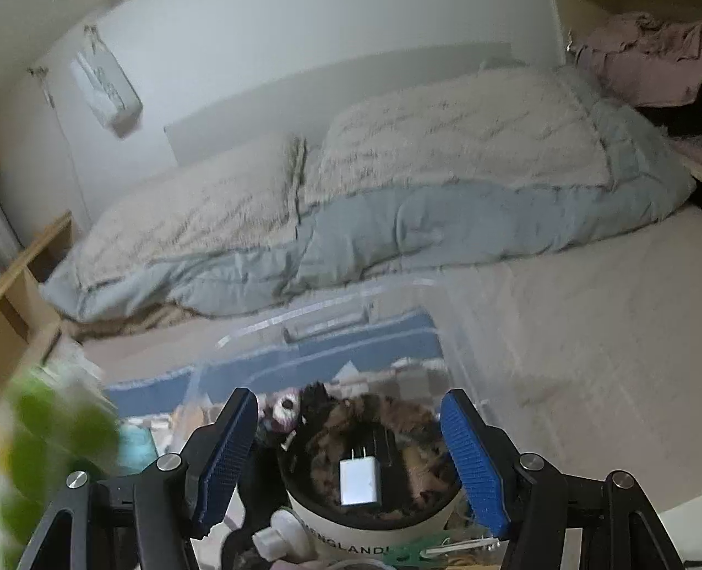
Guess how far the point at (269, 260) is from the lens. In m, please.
0.668 meters.

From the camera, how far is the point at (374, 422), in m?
0.326 meters.

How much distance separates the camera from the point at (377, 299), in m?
0.610 meters.

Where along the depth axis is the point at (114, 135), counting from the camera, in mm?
871 millimeters.

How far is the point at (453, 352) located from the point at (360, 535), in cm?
32.2 centimeters.

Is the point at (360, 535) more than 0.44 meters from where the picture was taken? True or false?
False.

